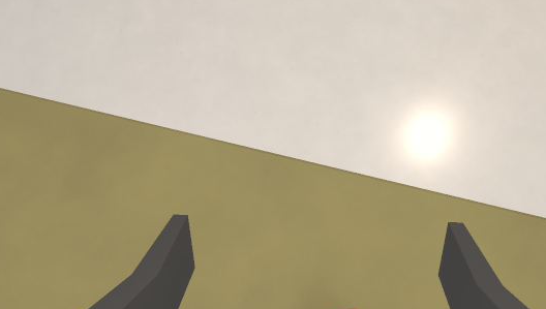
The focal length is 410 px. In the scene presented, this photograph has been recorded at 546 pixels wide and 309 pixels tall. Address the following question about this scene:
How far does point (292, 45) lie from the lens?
40.47 inches

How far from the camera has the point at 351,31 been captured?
1028 mm

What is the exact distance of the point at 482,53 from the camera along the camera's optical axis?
0.972m

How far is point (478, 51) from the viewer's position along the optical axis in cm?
97.6

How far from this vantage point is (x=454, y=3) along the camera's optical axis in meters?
1.032

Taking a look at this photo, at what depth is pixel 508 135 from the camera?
891mm

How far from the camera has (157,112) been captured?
0.994m

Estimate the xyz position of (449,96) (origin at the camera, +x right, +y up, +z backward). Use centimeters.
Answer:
(42.8, 14.0, -93.9)

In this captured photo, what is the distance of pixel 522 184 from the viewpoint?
850 millimetres

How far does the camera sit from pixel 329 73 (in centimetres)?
99.0

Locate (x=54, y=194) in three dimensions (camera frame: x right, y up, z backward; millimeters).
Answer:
(-123, -22, -245)

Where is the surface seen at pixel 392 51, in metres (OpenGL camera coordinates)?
(0.306, 0.263, -0.997)
